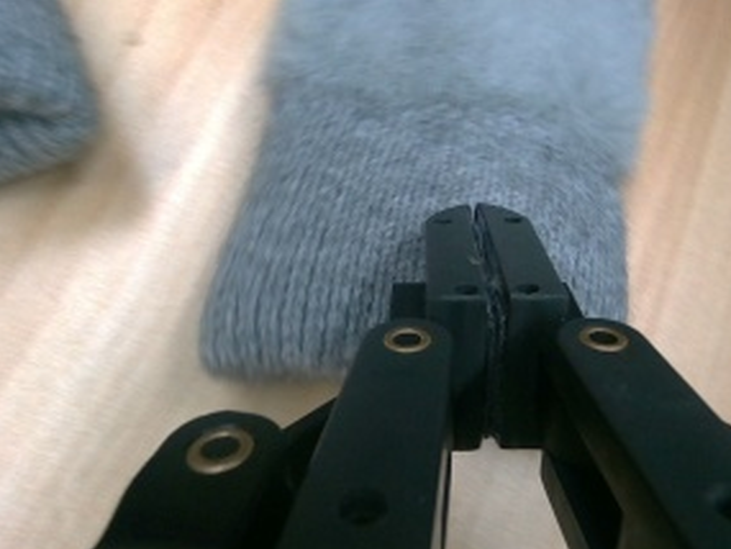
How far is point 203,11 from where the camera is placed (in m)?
0.153

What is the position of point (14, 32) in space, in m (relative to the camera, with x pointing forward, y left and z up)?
(0.109, 0.063, 0.044)

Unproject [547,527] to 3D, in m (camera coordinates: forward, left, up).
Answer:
(0.118, -0.040, -0.055)

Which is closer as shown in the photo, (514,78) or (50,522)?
(50,522)

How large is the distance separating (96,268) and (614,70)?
145mm

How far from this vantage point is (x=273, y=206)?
0.115m

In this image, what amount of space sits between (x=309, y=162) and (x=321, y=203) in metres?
0.012

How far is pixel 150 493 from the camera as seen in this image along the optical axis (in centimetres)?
5.8

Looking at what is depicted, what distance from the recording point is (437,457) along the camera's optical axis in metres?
0.056

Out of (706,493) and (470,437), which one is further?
(470,437)

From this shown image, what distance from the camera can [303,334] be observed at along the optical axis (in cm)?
10.5

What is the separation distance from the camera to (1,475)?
0.378 feet

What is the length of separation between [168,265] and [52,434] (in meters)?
0.040

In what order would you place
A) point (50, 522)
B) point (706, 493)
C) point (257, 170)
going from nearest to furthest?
point (706, 493)
point (50, 522)
point (257, 170)

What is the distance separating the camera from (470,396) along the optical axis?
8.3cm

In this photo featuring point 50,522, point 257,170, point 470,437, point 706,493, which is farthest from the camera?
point 257,170

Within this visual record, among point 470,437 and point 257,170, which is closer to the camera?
point 470,437

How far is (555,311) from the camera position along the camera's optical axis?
0.079 metres

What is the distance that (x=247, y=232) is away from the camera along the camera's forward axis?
114mm

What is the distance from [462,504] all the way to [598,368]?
0.215 feet

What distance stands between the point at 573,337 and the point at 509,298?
11 millimetres

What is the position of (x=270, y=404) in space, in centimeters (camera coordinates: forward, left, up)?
(10.9, 1.7, -2.4)

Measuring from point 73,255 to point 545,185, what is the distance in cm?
10.7
